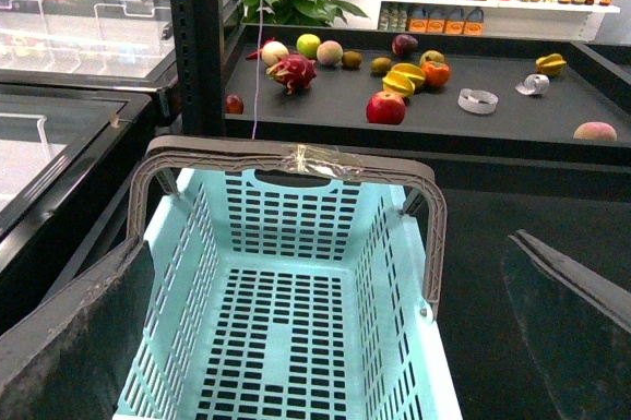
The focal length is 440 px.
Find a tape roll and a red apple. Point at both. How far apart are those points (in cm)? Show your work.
Tape roll: at (479, 103), depth: about 122.7 cm
Red apple: at (387, 106), depth: about 108.2 cm
Offset in the image plane: about 30.0 cm
Depth offset = 122.7 - 108.2 = 14.5 cm
Straight-line distance = sqrt(offset in the image plane^2 + depth offset^2) = sqrt(30.0^2 + 14.5^2) = 33.3 cm
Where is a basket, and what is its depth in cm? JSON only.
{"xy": [289, 311], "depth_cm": 62.5}
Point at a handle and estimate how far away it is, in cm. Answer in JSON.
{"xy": [168, 152], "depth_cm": 40.5}
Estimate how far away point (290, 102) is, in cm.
122.7
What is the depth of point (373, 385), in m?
0.489
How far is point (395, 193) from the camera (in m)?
0.560
